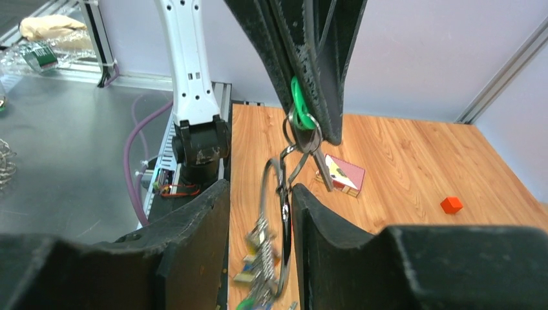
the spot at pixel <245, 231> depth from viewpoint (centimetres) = 46.8
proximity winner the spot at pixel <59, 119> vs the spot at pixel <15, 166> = spot at pixel <15, 166>
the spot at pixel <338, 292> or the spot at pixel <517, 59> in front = spot at pixel <338, 292>
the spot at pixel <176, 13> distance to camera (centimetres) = 34.9
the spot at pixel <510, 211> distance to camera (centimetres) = 60.2
